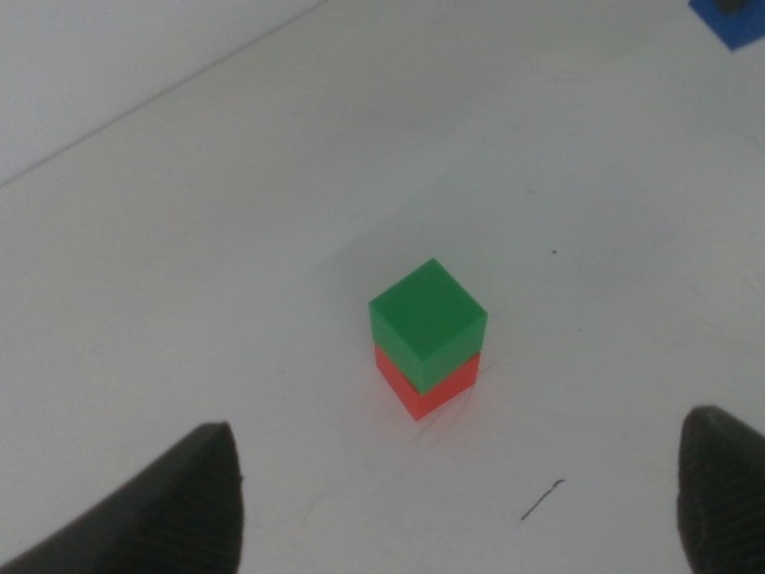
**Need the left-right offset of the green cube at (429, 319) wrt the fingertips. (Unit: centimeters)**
Left by 1.0 cm

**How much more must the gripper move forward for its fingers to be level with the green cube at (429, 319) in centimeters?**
27.8 cm

